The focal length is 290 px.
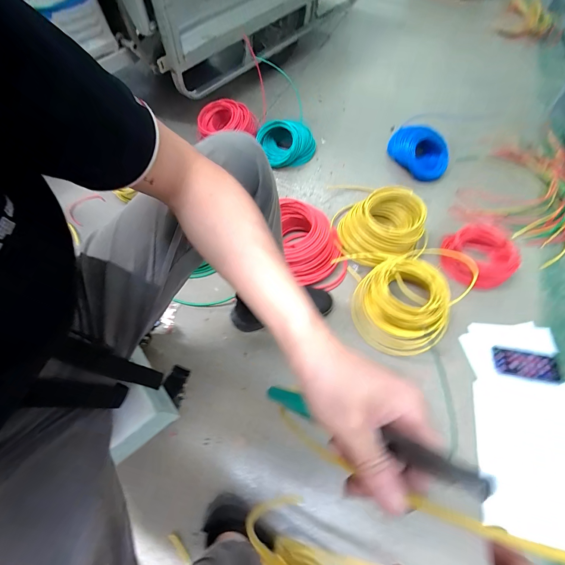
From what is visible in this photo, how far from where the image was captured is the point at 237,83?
1175 millimetres

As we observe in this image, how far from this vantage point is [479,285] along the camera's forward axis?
847mm

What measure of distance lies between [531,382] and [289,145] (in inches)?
41.29

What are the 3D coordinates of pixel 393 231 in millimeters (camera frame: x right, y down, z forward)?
(318, -146, 834)

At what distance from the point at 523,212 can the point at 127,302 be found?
125.1 cm

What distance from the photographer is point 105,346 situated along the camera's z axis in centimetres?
43.2

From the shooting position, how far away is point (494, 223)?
1.01 metres

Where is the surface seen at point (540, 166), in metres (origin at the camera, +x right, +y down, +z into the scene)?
(0.969, -0.435, 1.096)

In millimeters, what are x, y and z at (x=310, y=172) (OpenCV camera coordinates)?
(104, -408, 1081)

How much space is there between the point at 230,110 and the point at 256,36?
0.55 metres

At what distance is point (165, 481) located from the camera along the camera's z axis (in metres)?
0.63

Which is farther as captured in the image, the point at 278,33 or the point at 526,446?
the point at 278,33

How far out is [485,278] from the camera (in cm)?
81.1

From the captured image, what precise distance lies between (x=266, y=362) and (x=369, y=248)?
445 millimetres

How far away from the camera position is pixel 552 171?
3.599 ft

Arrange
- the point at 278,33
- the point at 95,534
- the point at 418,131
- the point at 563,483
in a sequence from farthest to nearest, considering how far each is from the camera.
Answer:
1. the point at 278,33
2. the point at 418,131
3. the point at 563,483
4. the point at 95,534

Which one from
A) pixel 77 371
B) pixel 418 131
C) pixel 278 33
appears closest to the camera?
pixel 77 371

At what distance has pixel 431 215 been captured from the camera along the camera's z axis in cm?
105.4

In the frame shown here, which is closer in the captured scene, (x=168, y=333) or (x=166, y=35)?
(x=168, y=333)

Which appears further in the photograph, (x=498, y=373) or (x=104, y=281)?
(x=498, y=373)

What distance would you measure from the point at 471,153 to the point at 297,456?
124.1 centimetres

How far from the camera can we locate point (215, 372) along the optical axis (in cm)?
74.3

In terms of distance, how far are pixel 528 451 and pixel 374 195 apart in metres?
0.75
